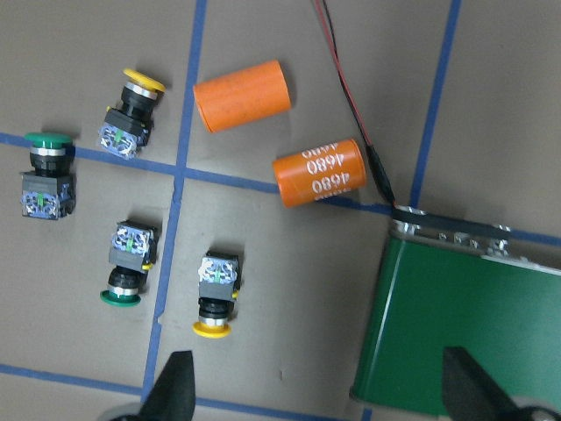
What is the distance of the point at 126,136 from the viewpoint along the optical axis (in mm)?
375

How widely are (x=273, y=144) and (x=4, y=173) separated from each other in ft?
0.89

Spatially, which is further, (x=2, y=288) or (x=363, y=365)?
(x=2, y=288)

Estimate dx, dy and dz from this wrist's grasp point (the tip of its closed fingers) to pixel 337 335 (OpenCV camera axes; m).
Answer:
(0.047, 0.075, 0.276)

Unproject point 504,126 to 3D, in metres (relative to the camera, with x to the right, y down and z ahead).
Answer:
(0.225, -0.087, 0.412)

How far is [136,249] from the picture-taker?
0.39 metres

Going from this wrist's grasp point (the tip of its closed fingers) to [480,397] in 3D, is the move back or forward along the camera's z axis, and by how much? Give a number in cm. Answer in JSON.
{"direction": "back", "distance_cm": 4.6}

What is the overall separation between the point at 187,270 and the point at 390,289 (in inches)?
8.08

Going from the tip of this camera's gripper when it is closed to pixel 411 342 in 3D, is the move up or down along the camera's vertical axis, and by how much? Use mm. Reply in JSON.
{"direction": "down", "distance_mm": 59}

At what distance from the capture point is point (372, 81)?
1.317ft

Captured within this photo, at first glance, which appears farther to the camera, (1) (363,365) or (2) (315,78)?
(2) (315,78)

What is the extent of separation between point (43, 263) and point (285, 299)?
252 mm

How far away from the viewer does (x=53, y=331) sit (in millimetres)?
425

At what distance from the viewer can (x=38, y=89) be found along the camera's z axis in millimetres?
392

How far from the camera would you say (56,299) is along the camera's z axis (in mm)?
421

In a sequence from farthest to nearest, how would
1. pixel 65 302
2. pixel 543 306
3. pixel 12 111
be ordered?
1. pixel 65 302
2. pixel 12 111
3. pixel 543 306

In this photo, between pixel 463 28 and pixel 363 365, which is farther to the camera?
pixel 463 28

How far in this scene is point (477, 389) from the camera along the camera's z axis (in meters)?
0.12

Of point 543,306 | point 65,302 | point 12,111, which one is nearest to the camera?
point 543,306

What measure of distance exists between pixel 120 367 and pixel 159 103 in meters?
0.28

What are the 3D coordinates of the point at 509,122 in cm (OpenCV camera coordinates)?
(23.0, -9.1, 41.2)

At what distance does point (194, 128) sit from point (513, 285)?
33.1 centimetres

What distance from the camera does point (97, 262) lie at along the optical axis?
1.372ft

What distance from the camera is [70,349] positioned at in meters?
0.43

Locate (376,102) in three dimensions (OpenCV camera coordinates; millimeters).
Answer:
(93, -109, 405)

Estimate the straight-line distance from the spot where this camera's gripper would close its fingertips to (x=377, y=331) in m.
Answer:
0.22

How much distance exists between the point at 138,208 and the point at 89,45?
162mm
